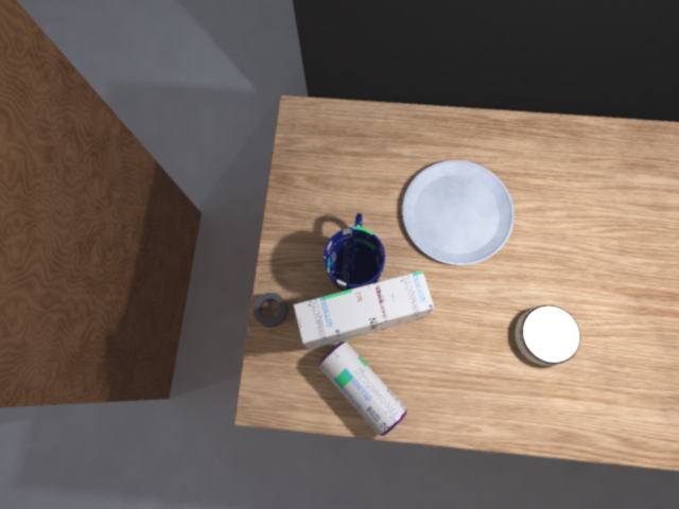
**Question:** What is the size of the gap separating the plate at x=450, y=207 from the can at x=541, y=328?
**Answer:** 9.6 centimeters.

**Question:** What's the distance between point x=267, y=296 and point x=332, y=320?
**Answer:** 14.5 centimeters.

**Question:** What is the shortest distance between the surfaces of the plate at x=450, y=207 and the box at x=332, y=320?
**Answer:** 5.1 centimeters.

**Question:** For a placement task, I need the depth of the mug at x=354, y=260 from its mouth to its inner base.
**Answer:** 8.6 centimeters.

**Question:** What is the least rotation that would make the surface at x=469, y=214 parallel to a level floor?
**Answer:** 0°.

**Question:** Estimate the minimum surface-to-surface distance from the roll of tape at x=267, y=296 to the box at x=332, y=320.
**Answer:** 2.2 centimeters.

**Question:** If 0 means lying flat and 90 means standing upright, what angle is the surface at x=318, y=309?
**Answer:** 0°.

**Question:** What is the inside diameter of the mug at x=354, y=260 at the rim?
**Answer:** 8.0 centimeters.

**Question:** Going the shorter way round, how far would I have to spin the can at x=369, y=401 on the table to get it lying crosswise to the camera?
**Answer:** 48°.

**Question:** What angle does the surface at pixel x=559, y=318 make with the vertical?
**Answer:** 90°.

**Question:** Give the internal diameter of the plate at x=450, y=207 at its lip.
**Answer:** 16.8 centimeters.

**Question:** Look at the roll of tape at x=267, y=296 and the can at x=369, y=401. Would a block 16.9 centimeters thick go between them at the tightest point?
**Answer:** No.

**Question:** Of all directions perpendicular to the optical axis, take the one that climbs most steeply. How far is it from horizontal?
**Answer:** 15°.

